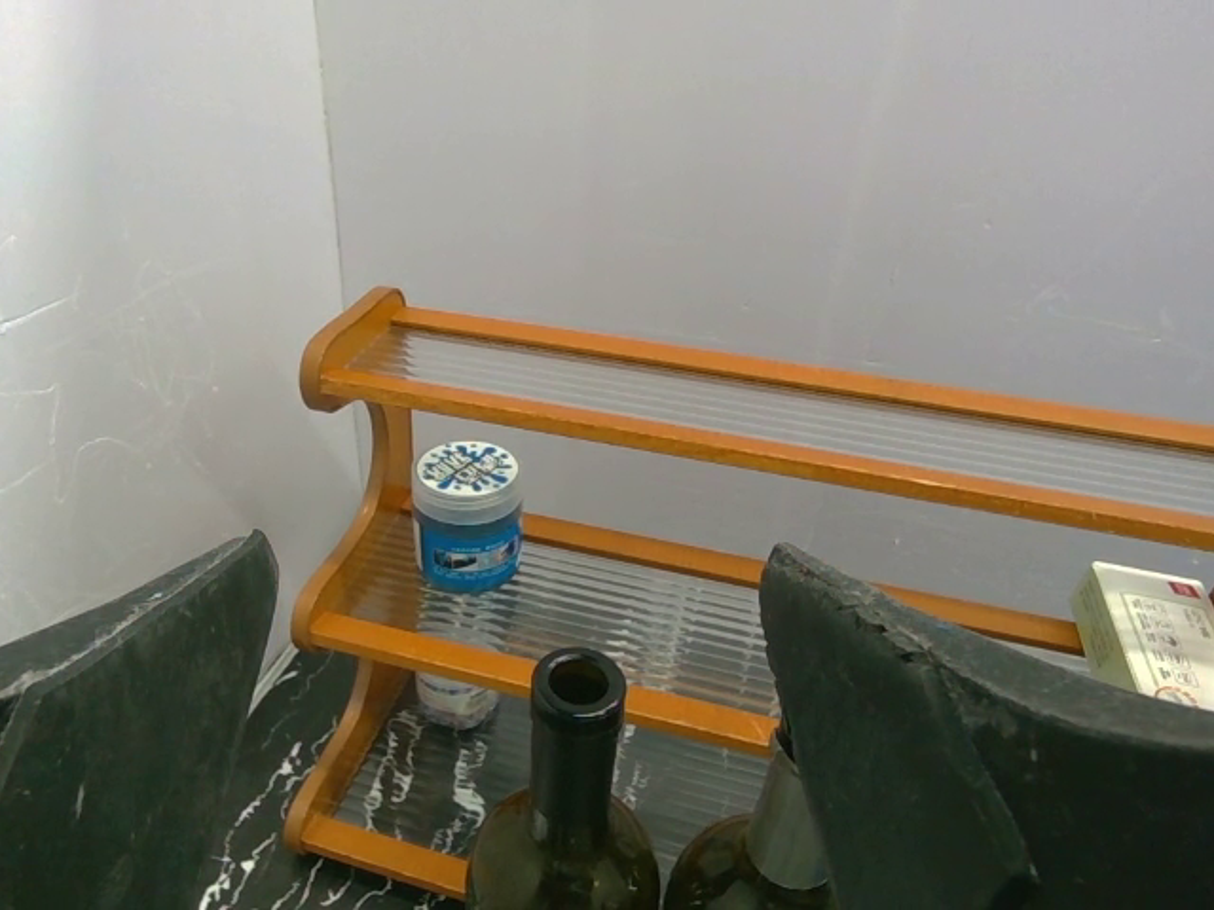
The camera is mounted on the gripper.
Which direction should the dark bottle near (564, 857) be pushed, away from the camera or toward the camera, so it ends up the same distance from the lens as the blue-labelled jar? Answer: Away from the camera.
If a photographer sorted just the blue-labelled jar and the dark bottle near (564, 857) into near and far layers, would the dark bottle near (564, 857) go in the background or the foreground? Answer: The foreground.
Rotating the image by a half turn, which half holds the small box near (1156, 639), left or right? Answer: Left.
